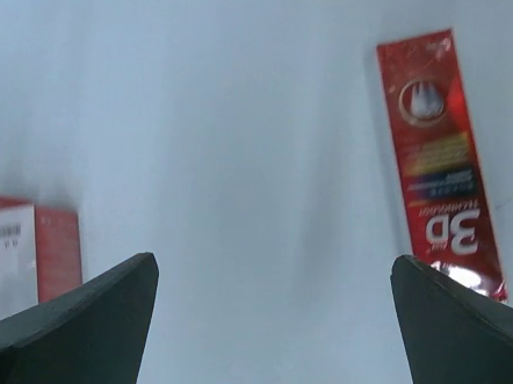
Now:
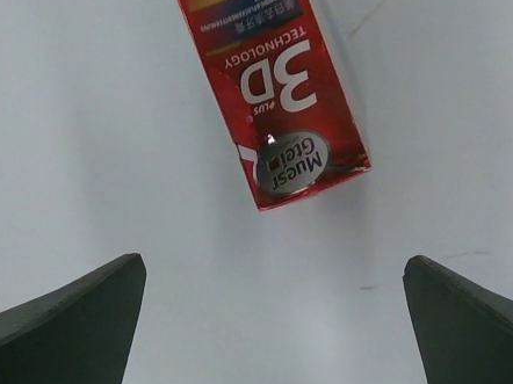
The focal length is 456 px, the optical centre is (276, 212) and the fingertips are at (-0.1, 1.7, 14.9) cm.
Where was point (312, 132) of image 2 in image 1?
[470, 270]
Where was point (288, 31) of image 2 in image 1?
[466, 202]
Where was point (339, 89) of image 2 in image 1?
[494, 246]
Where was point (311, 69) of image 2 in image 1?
[477, 229]
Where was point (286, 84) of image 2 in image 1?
[457, 234]
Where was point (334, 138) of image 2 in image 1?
[485, 277]
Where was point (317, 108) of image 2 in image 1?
[476, 255]
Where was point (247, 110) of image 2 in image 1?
[427, 246]
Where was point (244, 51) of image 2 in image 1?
[433, 207]
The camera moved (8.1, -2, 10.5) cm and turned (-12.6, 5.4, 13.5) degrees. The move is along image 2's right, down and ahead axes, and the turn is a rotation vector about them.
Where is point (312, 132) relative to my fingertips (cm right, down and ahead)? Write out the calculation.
Same point in image 1: (470, 270)
Lens distortion: small
Corrected for the turn = (470, 270) rotated by (12.6, -5.4, -13.5) degrees = (419, 129)
Parallax in x = 419 - 312 = 107 px
Pixels from centre = 419 - 276 = 143 px
Depth = (focal length * move right - pixels from centre * move ahead) / parallax = (456 * 8.1 - 143 * 10.5) / 107 = (3693.6 - 1501.5) / 107 = 2192.1 / 107 = 20.5 cm
Right of the camera = (x - centre x) * depth / focal length = (312 - 276) * 20.5 / 456 = 1.6 cm
Down from the camera = (y - centre y) * depth / focal length = (132 - 212) * 20.5 / 456 = -3.6 cm
From the fingertips = (right, down, depth) - fingertips = (1.6, -3.6, 20.5) - (-0.1, 1.7, 14.9) = (1.7, -5.3, 5.6) cm
Is that point where the fingertips would close? no
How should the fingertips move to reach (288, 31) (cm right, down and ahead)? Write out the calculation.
Same point in image 1: (466, 202)
Lens distortion: small
Corrected for the turn = (466, 202) rotated by (12.6, -5.4, -13.5) degrees = (405, 62)
Parallax in x = 405 - 288 = 117 px
Pixels from centre = 405 - 276 = 129 px
Depth = (focal length * move right - pixels from centre * move ahead) / parallax = (456 * 8.1 - 129 * 10.5) / 117 = (3693.6 - 1354.5) / 117 = 2339.1 / 117 = 20.0 cm
Right of the camera = (x - centre x) * depth / focal length = (288 - 276) * 20.0 / 456 = 0.5 cm
Down from the camera = (y - centre y) * depth / focal length = (31 - 212) * 20.0 / 456 = -7.9 cm
From the fingertips = (right, down, depth) - fingertips = (0.5, -7.9, 20.0) - (-0.1, 1.7, 14.9) = (0.6, -9.6, 5.1) cm
Is that point where the fingertips would close? no
